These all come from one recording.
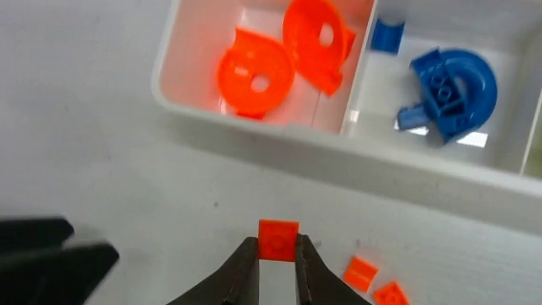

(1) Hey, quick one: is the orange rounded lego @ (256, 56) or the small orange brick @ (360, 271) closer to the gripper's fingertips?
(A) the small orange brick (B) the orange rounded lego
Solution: A
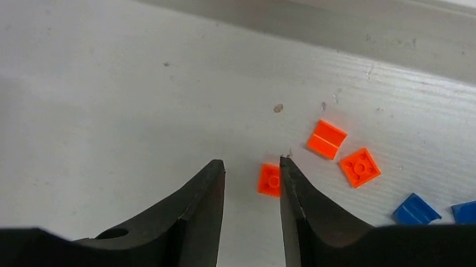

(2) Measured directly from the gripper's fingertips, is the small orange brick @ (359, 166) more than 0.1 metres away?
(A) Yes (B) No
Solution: B
